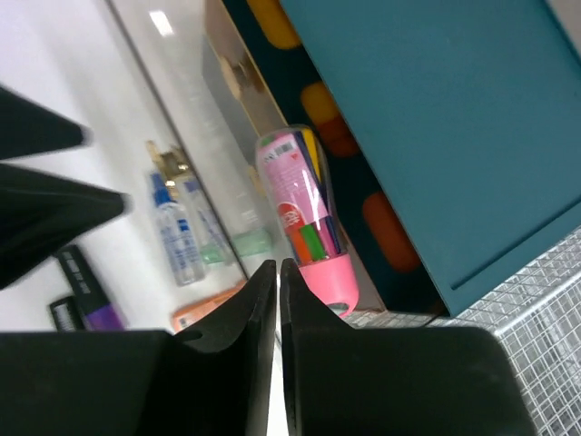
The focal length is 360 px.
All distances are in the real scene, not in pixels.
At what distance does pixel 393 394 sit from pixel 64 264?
412 millimetres

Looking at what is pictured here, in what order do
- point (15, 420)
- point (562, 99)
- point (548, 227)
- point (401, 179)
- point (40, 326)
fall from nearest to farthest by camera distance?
point (15, 420) < point (401, 179) < point (548, 227) < point (562, 99) < point (40, 326)

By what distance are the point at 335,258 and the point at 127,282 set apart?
0.257 m

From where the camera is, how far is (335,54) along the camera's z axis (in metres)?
0.229

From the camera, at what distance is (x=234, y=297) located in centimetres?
10.3

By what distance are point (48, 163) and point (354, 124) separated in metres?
0.345

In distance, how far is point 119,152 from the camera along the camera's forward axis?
16.04 inches

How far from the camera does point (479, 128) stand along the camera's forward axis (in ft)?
0.822

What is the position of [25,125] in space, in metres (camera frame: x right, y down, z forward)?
(-0.158, -0.056, 0.210)

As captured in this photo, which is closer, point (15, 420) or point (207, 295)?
point (15, 420)

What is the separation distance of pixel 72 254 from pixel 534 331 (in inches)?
22.59

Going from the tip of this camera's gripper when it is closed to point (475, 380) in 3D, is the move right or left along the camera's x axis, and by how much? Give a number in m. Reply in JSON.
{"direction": "right", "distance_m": 0.021}

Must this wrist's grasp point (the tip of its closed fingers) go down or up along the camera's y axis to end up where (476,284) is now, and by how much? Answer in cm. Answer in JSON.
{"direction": "down", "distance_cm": 2.1}

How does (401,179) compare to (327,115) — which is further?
(327,115)

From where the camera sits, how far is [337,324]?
3.20 inches

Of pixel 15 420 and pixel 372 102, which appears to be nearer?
pixel 15 420

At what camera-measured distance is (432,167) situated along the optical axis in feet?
0.762

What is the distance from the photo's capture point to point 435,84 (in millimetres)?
248

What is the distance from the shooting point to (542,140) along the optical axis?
26.4 cm

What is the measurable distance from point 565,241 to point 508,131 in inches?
3.64

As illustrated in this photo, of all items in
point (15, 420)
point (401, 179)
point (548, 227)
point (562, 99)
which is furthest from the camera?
point (562, 99)

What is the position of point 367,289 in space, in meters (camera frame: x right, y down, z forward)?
(0.062, 0.057, 0.299)

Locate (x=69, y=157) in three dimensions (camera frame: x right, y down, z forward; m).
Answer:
(-0.246, -0.069, 0.392)

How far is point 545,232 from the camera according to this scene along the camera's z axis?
0.806 ft

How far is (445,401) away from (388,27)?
0.880 ft

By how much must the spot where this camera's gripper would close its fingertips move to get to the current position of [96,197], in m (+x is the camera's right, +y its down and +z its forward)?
(-0.098, -0.031, 0.040)

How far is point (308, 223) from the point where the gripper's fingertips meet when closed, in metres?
0.088
